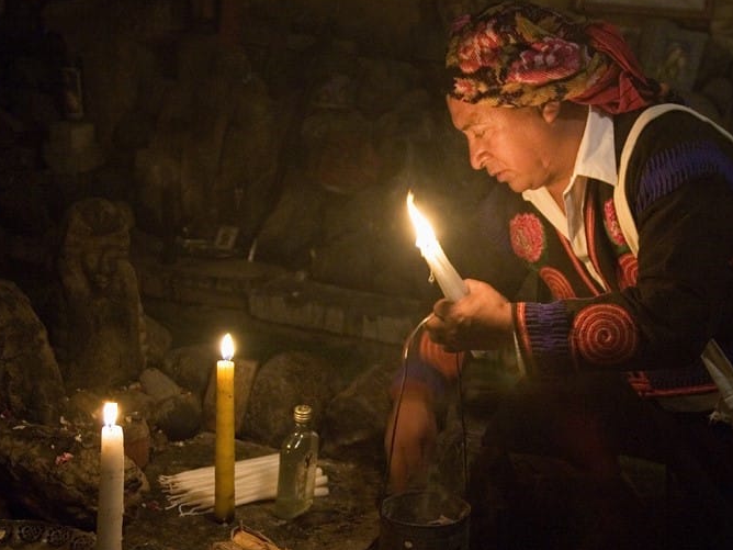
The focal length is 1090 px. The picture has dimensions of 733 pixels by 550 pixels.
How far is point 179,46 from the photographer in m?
7.20

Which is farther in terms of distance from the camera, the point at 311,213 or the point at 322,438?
the point at 311,213

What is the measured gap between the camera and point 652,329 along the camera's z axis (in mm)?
3123

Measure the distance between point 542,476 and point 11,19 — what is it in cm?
510

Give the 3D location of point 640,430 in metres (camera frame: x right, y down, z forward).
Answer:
(0.93, 0.53, 3.69)

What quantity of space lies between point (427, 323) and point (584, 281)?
60 centimetres

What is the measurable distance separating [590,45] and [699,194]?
0.57m

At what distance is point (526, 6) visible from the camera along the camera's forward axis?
331cm

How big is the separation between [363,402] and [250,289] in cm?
160

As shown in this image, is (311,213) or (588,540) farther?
(311,213)

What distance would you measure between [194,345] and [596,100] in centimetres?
268

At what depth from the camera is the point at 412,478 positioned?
12.0 feet

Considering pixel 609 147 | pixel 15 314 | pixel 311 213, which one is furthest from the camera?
pixel 311 213

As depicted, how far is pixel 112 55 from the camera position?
7130 mm

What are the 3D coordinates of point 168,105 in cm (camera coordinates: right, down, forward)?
(-125, -107, 702)

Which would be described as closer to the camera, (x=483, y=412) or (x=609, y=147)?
(x=609, y=147)

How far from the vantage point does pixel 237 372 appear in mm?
4914

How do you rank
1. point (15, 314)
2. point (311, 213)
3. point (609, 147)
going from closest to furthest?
point (609, 147)
point (15, 314)
point (311, 213)

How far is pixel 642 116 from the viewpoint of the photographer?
3.34 metres

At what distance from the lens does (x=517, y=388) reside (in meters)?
3.90

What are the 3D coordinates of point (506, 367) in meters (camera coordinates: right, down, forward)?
(0.67, 0.44, 5.24)

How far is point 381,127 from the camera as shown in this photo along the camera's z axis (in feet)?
21.6

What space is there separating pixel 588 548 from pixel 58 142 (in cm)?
466
